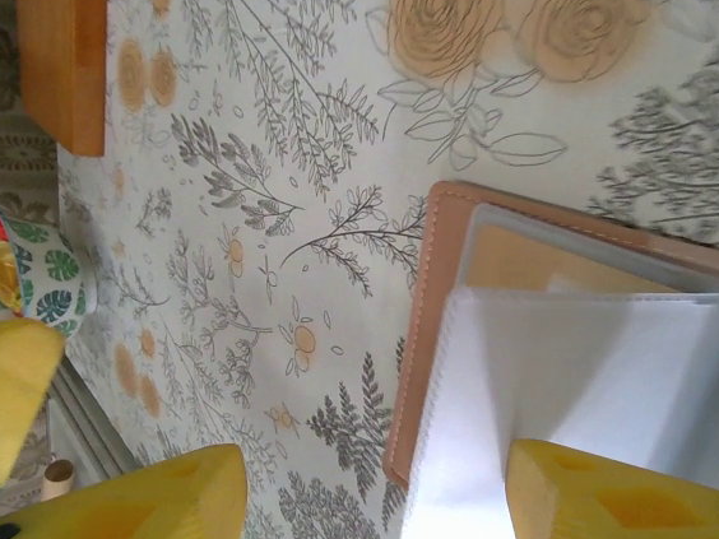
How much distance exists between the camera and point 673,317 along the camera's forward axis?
9.4 cm

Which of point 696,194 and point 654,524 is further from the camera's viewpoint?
point 696,194

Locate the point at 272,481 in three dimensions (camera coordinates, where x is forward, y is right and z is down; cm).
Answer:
(23.9, -4.2, 10.2)

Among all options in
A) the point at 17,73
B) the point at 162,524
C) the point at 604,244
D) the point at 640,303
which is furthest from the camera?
the point at 17,73

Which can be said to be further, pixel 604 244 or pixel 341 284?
pixel 341 284

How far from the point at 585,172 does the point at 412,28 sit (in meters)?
0.07

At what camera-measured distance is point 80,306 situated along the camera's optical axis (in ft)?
1.19

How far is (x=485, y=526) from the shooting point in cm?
9.6

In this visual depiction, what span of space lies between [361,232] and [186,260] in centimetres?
13.5

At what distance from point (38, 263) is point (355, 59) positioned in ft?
0.92

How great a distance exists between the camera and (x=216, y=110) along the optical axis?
0.23m

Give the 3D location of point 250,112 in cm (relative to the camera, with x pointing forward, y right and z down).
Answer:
(21.0, -4.6, -6.6)

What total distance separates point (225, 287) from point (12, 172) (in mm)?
347

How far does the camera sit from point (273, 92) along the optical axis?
0.646ft

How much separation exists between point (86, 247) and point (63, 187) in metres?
0.06

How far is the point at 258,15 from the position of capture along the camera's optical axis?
19.7 centimetres

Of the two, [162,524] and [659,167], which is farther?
[659,167]

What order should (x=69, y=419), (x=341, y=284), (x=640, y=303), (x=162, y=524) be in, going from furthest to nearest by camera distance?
(x=69, y=419)
(x=341, y=284)
(x=640, y=303)
(x=162, y=524)

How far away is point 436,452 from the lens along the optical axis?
0.09 metres

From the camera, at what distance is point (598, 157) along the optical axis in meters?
0.11

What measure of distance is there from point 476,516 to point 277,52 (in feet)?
0.56

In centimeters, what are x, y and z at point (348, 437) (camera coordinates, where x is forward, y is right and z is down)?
(19.3, -0.4, 6.6)

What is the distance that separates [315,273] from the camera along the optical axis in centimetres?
19.4
